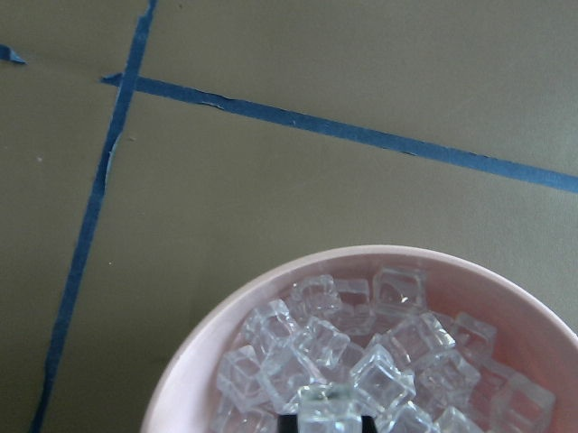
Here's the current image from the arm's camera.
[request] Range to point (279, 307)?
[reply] approx. 217mm
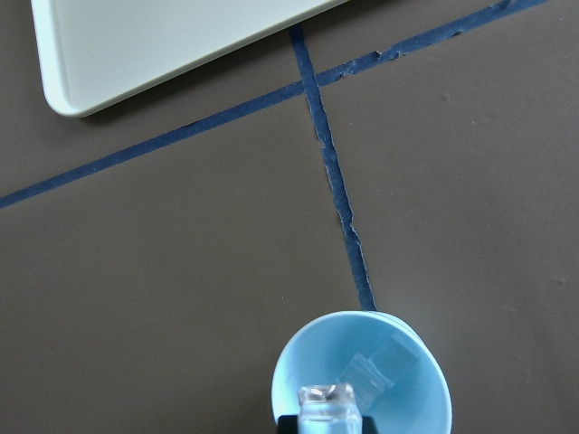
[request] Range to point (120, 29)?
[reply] approx. 343mm
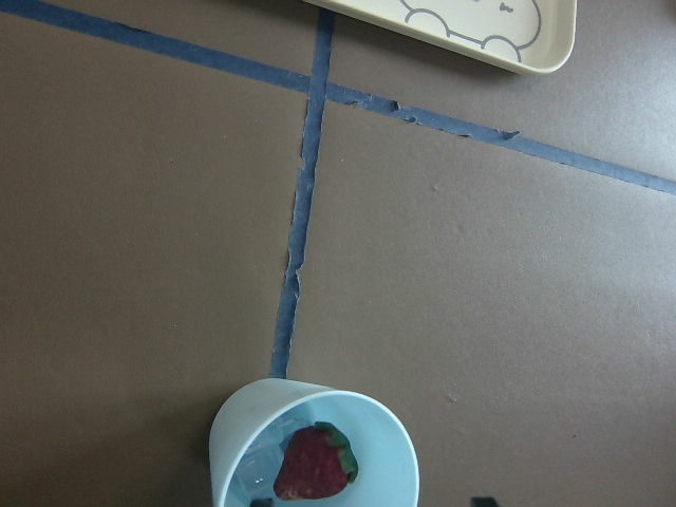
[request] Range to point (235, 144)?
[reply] approx. 253mm
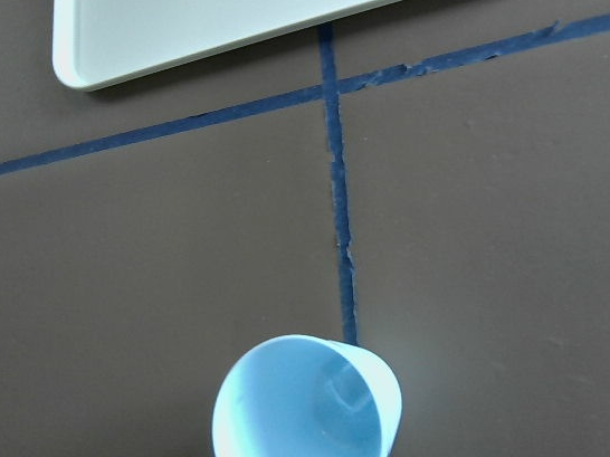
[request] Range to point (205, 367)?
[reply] approx. 328mm
